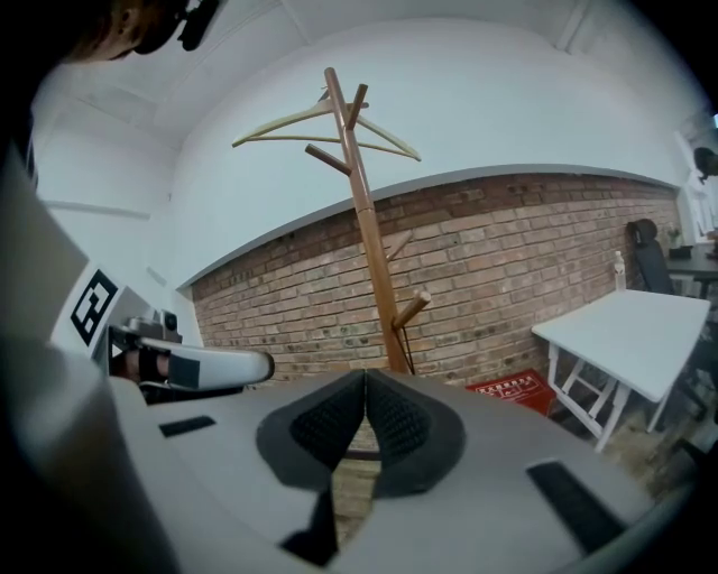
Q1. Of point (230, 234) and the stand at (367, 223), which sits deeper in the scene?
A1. point (230, 234)

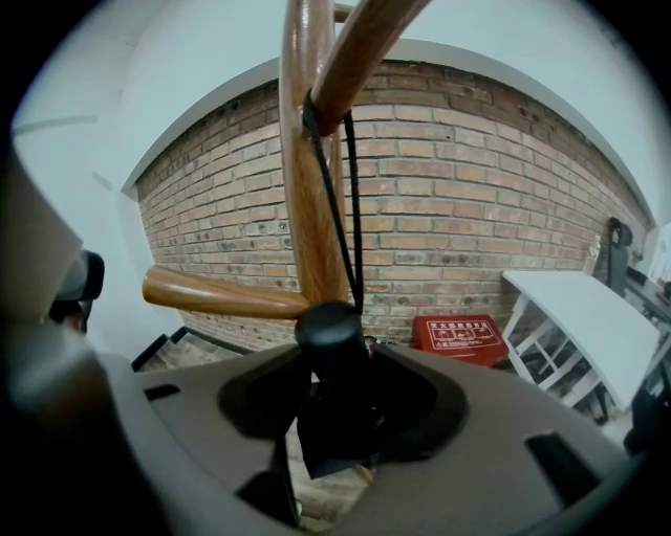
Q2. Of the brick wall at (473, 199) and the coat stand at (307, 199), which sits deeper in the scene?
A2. the brick wall

